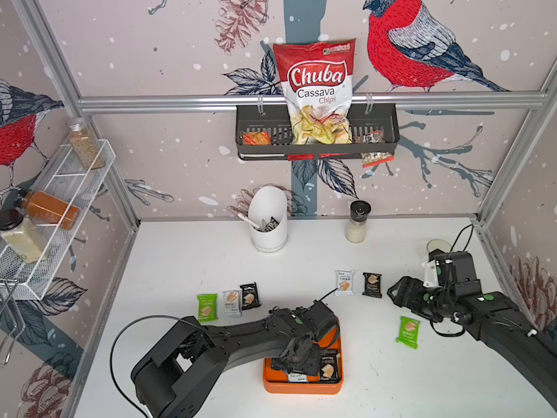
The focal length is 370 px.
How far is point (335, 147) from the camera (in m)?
0.909
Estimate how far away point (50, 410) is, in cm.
85.2
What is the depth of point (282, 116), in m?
0.913
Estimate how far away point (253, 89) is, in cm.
95.6
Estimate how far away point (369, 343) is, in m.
0.945
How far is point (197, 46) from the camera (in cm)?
87.2
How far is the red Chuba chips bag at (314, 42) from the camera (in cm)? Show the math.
Real size: about 18.3 cm
Edges: (272, 44), (355, 39)
Size in the image = sqrt((355 - 272)^2 + (44 - 39)^2) = 83 px
Depth = focal length * real size / size in the image = 370 * 18.3 / 83 = 81.6 cm
